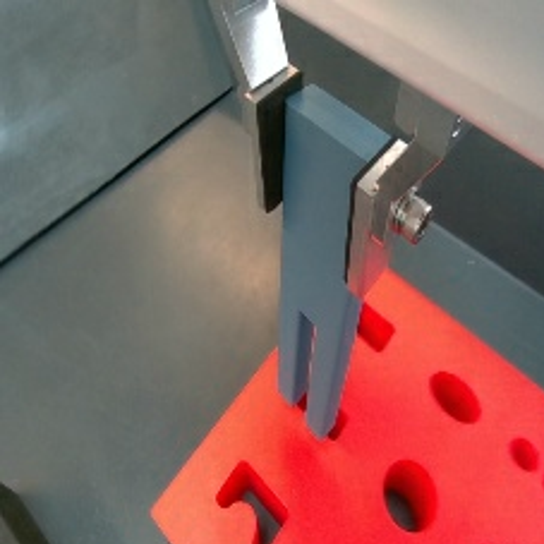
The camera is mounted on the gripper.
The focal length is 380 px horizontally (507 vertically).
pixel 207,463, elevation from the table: 5.0 centimetres.
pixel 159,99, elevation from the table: 2.7 centimetres.
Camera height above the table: 29.4 centimetres.
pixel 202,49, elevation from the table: 4.1 centimetres.
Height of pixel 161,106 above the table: 2.2 centimetres.
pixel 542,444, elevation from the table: 5.0 centimetres.
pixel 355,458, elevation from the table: 5.0 centimetres.
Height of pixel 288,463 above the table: 4.9 centimetres.
